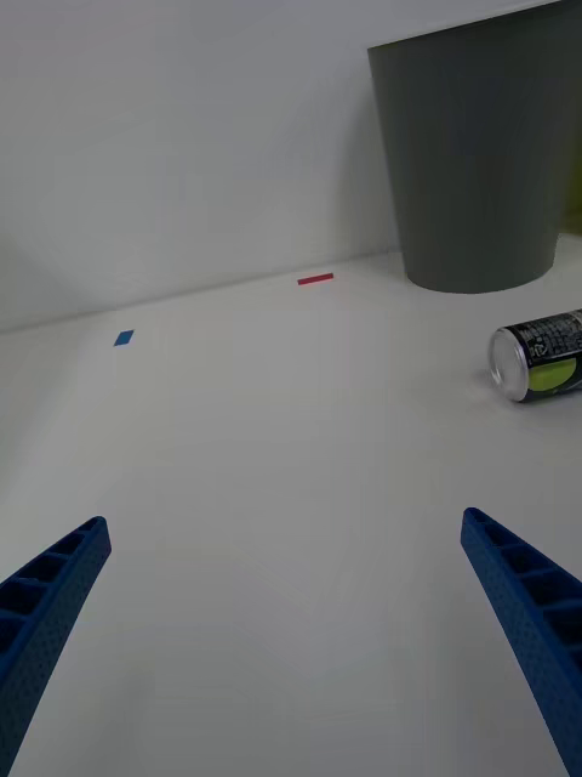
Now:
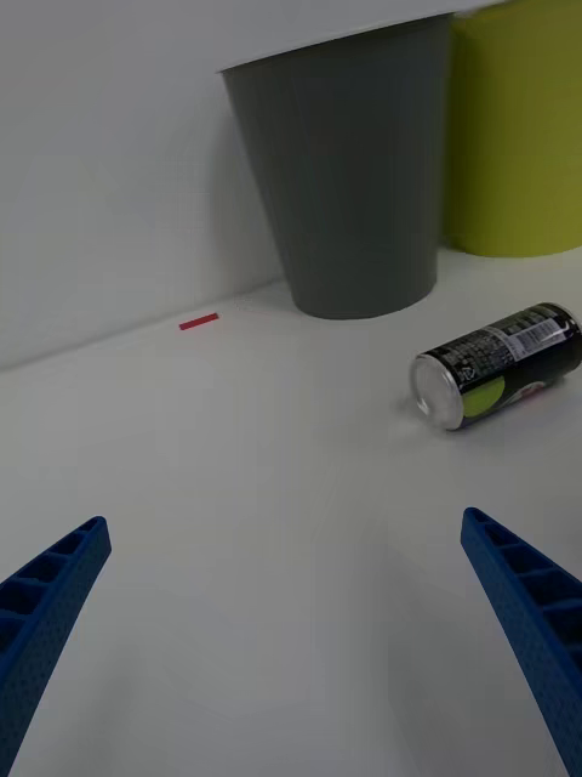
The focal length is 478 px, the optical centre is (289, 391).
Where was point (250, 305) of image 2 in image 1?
[363, 269]
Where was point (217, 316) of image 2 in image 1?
[332, 276]
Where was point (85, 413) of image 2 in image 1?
[208, 343]
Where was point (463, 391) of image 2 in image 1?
[531, 366]
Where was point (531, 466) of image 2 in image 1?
out of view
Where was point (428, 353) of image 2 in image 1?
[508, 328]
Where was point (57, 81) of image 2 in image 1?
[225, 55]
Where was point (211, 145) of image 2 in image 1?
[350, 115]
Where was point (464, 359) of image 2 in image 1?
[539, 337]
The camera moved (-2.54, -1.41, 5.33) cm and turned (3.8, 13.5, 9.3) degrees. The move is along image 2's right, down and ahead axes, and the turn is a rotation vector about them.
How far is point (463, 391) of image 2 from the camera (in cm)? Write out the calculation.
In image 1: (531, 366)
Lens distortion: small
Corrected for the turn = (531, 366) rotated by (-3.8, -13.5, -9.3) degrees = (398, 372)
Shift in x = 398 - 463 = -65 px
Pixels from centre = 398 - 289 = 109 px
Depth = (focal length × move right - pixels from centre × move ahead) / shift = (478 × (-2.54) - 109 × 5.33) / (-65) = (-1214.12 - 580.97) / (-65) = -1795.09 / (-65) = 27.6 cm
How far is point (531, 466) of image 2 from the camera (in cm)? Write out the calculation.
In image 1: out of view, so can't triangulate
Depth by eye ≈ 27.2 cm
